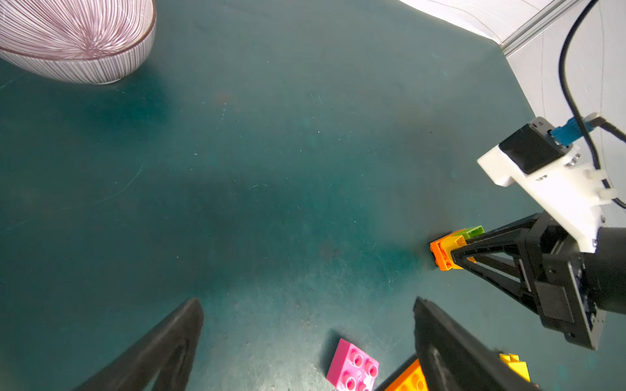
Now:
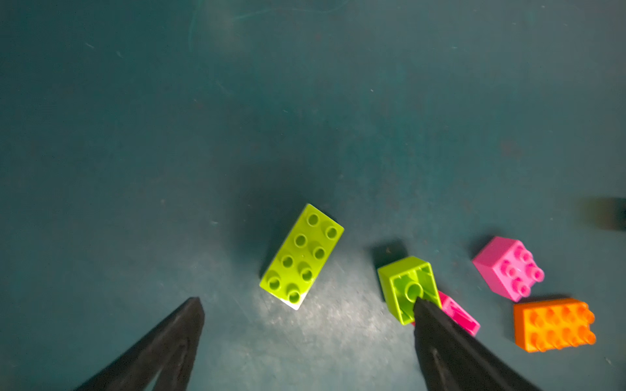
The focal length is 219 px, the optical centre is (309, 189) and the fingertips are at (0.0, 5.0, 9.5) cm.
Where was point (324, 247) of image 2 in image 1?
out of view
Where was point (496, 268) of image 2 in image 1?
[339, 384]
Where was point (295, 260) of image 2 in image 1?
out of view
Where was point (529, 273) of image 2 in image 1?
[367, 371]
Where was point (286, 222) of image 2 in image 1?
out of view
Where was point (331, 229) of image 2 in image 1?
out of view
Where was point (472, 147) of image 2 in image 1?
[295, 266]
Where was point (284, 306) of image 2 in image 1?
out of view
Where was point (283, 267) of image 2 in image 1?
out of view
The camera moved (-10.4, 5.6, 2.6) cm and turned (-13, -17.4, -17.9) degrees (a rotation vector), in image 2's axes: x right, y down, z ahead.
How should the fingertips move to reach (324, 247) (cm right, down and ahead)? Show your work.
Match in image 1: out of view, so can't triangulate
Depth by eye: about 15.4 cm
Right of the camera: about 1.0 cm
Down from the camera: about 3.8 cm
From the fingertips = (right, down, depth) - fingertips = (1.0, 3.8, 15.4) - (0.0, 5.0, 9.5) = (1.0, -1.2, 5.9) cm
If I closed now, would that point be between the fingertips? no
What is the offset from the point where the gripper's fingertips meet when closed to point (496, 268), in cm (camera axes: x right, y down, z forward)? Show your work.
Match in image 1: (339, 384)
Lens distortion: small
Without the rotation = (339, 384) rotated by (13, 17.4, 17.9) degrees = (350, 325)
Shift in x = 350 - 496 = -146 px
Pixels from centre = 350 - 309 = 41 px
Depth = (focal length * move right - pixels from centre * move ahead) / shift = (219 * (-10.4) - 41 * 2.6) / (-146) = (-2277.6 - 106.6) / (-146) = -2384.2 / (-146) = 16.3 cm
Right of the camera: about 13.9 cm
Down from the camera: about 5.5 cm
From the fingertips = (right, down, depth) - fingertips = (13.9, 5.5, 16.3) - (0.0, 5.0, 9.5) = (13.9, 0.5, 6.8) cm
If I closed now, would that point be between the fingertips? no
